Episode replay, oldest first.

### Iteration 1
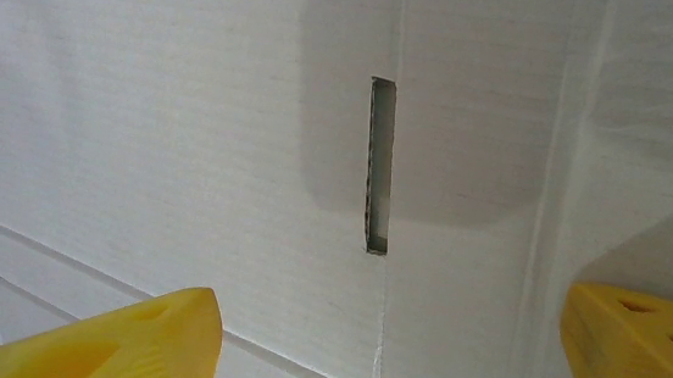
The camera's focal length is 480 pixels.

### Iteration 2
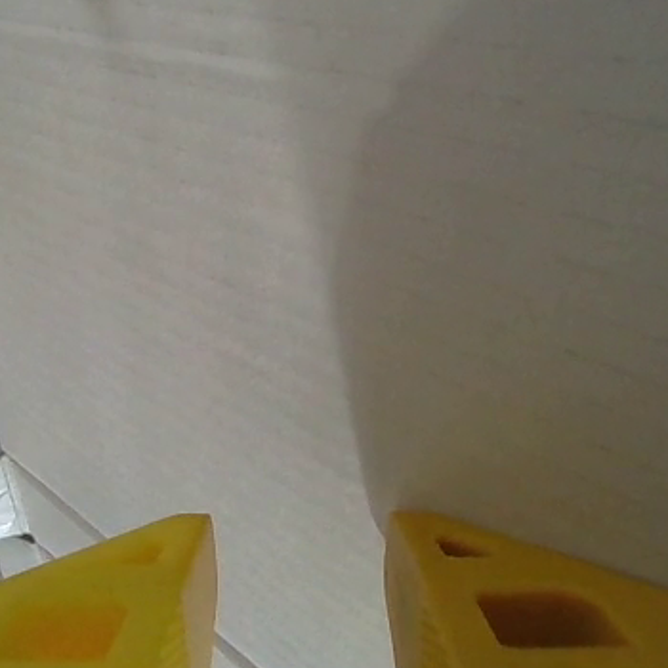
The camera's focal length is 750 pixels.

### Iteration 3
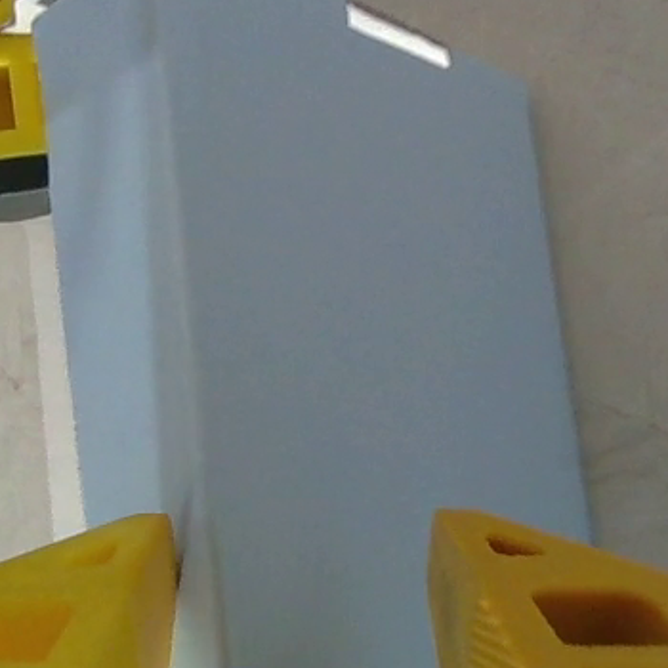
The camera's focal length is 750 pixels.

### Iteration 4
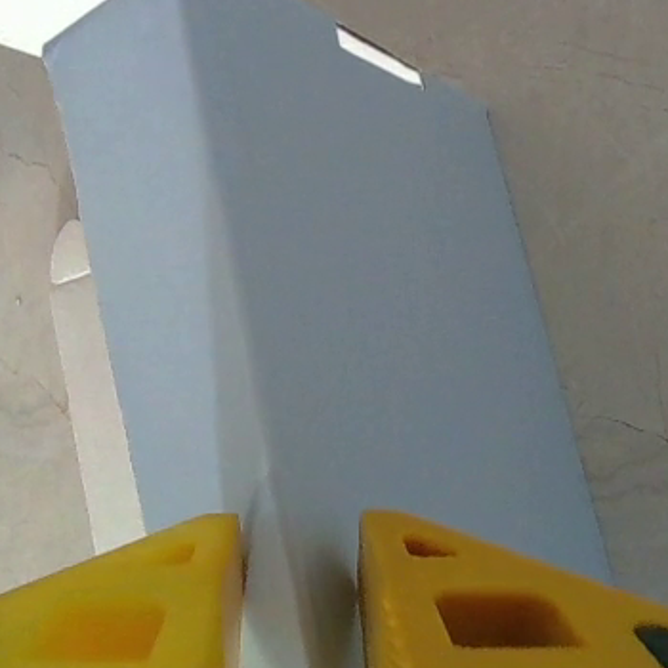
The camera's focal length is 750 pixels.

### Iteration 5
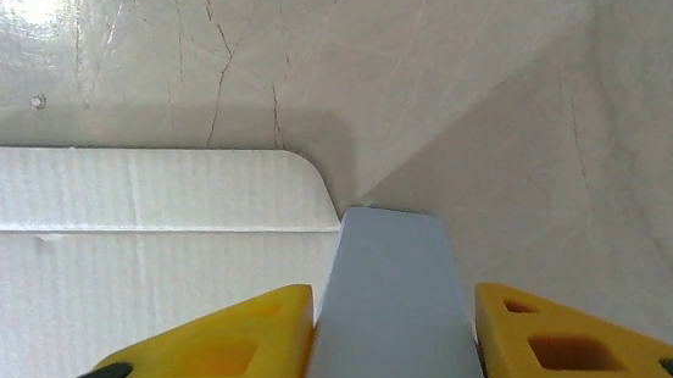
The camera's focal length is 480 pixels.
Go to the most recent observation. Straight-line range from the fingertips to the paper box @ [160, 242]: 10 cm.
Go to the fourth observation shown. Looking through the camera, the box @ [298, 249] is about 11 cm away.
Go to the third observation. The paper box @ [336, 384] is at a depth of 12 cm.
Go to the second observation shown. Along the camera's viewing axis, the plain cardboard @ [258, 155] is 9 cm out.
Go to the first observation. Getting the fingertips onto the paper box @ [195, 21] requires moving 5 cm to the left, 5 cm up and 5 cm forward.
